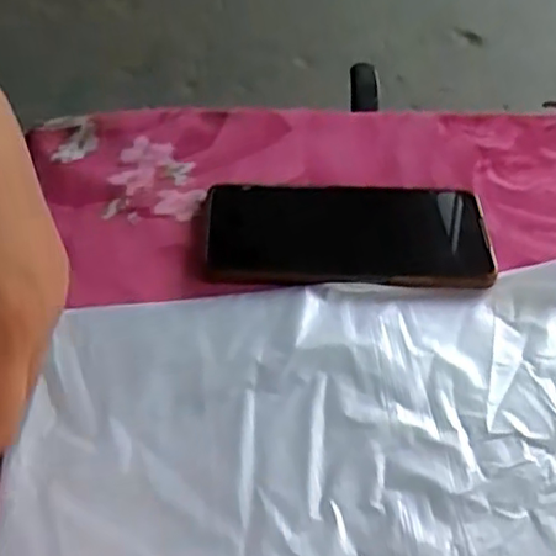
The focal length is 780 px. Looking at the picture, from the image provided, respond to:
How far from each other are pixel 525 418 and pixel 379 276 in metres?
0.107

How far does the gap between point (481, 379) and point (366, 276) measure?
0.083 meters

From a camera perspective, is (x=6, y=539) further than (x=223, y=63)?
No

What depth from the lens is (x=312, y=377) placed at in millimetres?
381

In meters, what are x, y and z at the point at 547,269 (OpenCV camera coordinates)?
(0.148, -0.005, 0.424)

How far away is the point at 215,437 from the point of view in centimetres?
36.0

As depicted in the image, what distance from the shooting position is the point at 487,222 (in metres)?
0.453

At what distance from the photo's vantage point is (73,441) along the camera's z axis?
1.173 ft

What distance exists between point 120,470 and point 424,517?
13.5 centimetres

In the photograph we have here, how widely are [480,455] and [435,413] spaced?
2.8cm

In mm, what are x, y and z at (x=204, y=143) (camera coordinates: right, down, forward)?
(-48, -87, 503)

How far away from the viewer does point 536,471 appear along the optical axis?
1.150 ft

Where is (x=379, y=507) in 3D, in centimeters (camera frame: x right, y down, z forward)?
(4.4, 10.0, 33.8)

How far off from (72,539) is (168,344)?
103mm

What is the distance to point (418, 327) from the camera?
1.327 feet

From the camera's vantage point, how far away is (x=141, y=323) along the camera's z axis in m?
0.398

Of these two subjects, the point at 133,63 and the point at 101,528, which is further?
the point at 133,63

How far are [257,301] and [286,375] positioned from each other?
5.0cm

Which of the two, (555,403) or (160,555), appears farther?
(555,403)

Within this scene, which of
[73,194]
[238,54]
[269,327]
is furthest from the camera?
[238,54]

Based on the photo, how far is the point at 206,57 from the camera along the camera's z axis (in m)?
1.541

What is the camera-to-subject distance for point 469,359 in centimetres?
39.3

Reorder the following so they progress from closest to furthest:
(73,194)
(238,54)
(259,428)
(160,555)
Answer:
(160,555), (259,428), (73,194), (238,54)
